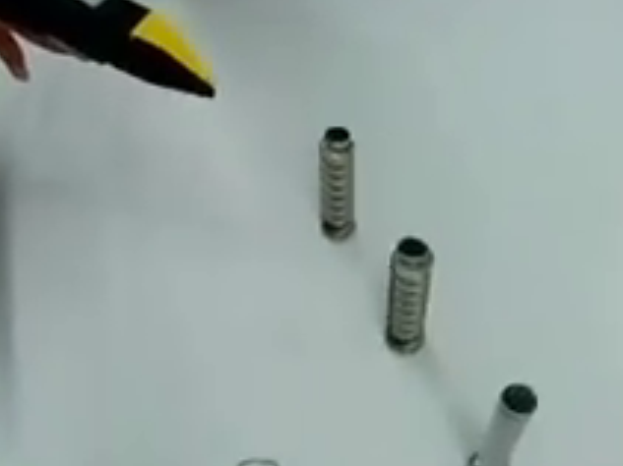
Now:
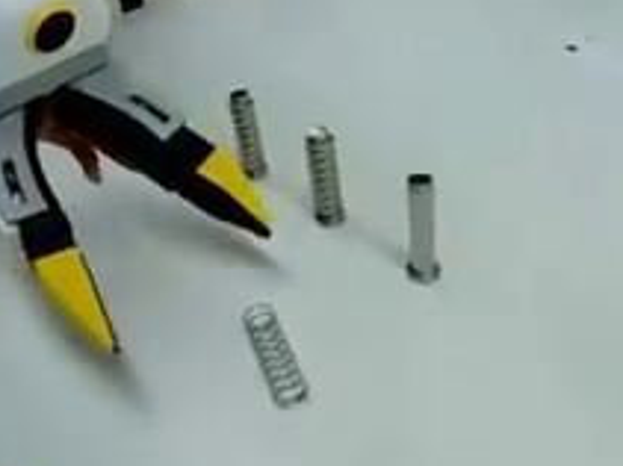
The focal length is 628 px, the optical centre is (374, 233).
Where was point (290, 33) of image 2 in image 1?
[447, 17]
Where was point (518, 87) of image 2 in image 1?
out of view
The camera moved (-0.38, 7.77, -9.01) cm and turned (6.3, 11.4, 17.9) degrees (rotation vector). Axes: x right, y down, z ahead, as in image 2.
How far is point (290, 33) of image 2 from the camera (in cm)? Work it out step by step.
Match in image 1: (447, 17)
Lens distortion: too large to triangulate
Estimated depth ~ 57.4 cm
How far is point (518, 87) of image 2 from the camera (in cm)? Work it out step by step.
Match in image 1: out of view, so can't triangulate
Estimated depth ~ 45.9 cm
